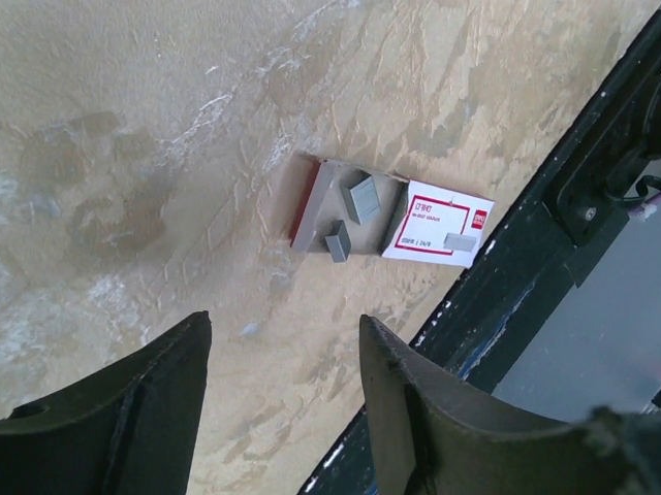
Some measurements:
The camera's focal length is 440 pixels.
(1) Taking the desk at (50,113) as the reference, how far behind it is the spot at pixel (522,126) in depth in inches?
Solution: 4.8 inches
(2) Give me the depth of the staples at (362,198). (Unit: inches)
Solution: 7.7 inches
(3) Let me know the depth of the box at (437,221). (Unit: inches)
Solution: 8.7 inches
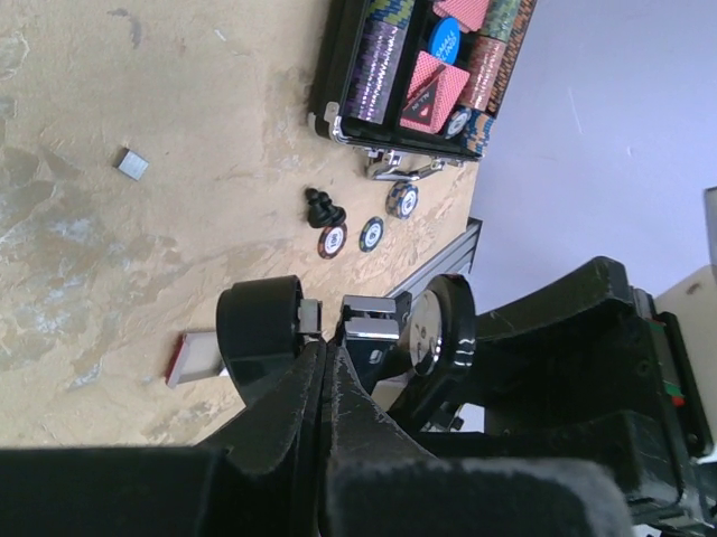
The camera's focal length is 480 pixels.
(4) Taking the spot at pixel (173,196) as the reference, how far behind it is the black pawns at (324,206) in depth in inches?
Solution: 4.6 inches
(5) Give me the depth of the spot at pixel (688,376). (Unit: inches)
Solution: 5.9 inches
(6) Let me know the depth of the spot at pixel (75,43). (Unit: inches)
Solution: 8.8 inches
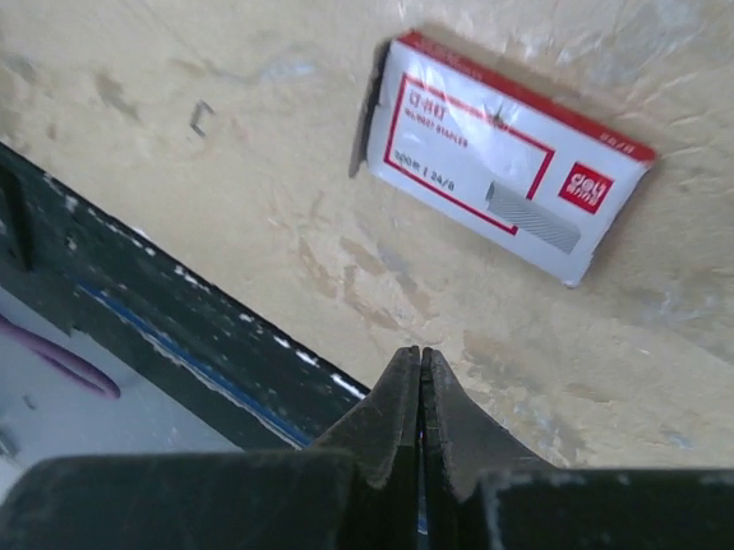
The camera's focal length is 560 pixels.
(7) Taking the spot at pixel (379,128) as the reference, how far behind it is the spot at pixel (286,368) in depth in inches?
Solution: 4.3 inches
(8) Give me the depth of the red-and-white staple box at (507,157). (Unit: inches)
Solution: 5.3 inches
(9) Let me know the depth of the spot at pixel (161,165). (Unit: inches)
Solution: 9.3 inches
